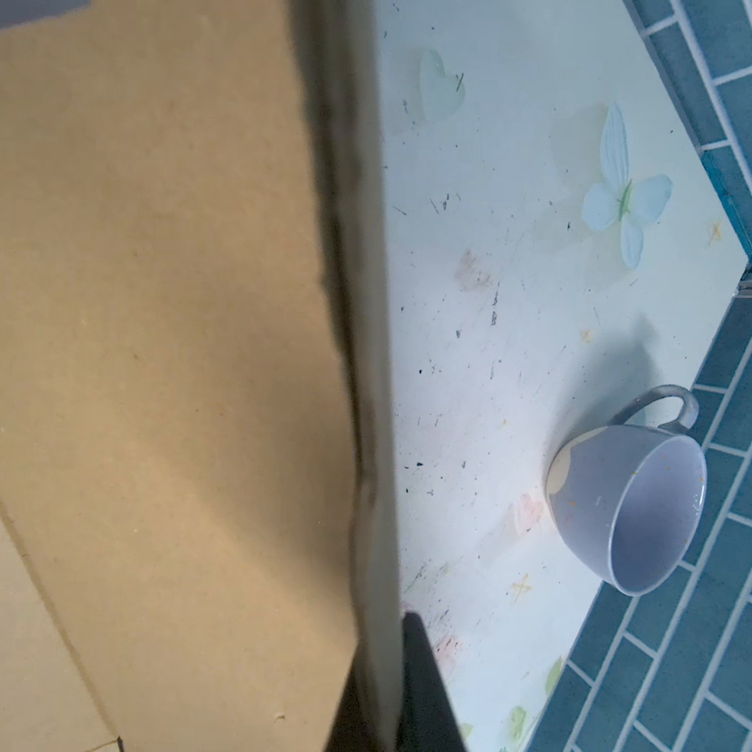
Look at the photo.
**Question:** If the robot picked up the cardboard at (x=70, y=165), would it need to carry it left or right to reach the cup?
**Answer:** right

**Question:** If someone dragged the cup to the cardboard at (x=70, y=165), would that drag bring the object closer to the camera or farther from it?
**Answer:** closer

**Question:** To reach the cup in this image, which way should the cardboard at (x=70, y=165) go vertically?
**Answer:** down

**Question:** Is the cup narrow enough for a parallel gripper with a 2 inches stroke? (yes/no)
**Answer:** no

